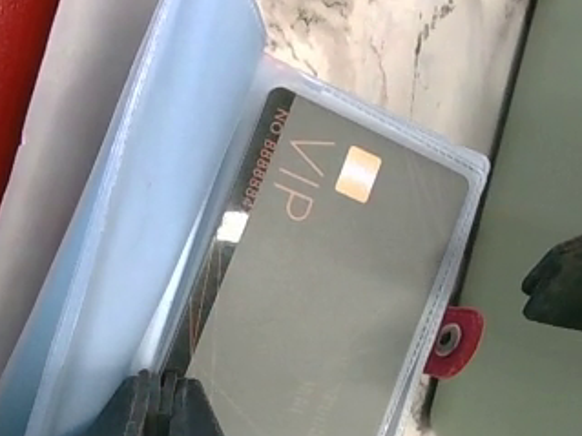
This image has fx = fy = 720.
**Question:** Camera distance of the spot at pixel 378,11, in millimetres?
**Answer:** About 229 mm

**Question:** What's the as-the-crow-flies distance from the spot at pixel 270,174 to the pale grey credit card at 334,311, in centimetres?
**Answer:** About 3.4 cm

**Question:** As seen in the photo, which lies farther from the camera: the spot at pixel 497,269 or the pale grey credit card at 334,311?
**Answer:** The spot at pixel 497,269

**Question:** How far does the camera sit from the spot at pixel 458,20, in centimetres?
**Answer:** About 29.8 cm

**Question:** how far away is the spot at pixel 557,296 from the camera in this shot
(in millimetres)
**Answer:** About 164 mm

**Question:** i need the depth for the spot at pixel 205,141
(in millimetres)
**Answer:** About 137 mm

